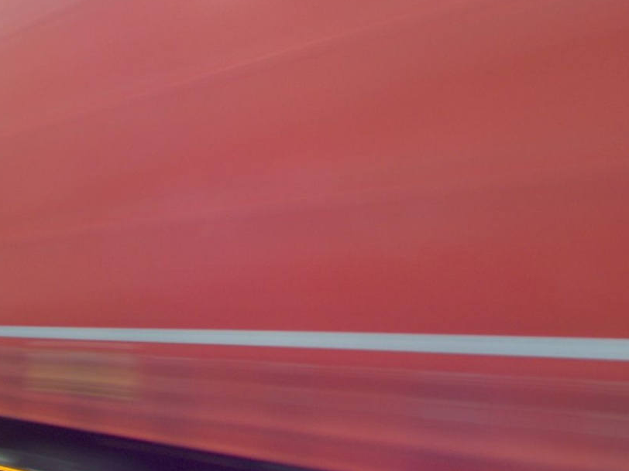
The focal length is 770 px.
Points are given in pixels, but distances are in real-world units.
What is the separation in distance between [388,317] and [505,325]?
1.19ft

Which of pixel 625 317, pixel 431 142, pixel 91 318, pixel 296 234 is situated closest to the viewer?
pixel 625 317

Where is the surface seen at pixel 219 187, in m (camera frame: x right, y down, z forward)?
(-0.36, -0.17, 2.89)

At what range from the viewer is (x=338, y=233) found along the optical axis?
8.29 feet

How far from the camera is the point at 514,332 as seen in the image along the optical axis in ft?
6.75

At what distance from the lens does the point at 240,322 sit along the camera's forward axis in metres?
2.58

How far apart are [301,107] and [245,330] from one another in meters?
0.76

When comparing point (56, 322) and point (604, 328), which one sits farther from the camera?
point (56, 322)

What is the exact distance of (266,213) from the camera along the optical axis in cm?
274

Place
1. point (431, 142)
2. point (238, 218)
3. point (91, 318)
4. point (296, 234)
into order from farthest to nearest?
point (91, 318) > point (238, 218) > point (296, 234) > point (431, 142)

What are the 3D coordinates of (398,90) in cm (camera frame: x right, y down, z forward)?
(25, -43, 244)

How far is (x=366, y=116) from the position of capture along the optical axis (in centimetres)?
252

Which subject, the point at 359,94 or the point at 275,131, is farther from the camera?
the point at 275,131

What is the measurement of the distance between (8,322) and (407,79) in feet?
7.09

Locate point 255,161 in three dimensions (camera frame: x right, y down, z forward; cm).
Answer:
(-22, -26, 280)

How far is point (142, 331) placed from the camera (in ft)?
9.69

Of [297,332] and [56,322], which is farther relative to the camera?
[56,322]

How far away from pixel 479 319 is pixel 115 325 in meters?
1.53

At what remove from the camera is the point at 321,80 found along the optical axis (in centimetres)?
265

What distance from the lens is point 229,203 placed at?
2856mm

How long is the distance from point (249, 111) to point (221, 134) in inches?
5.9

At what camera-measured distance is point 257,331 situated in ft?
8.40

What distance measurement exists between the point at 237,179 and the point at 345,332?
794 millimetres
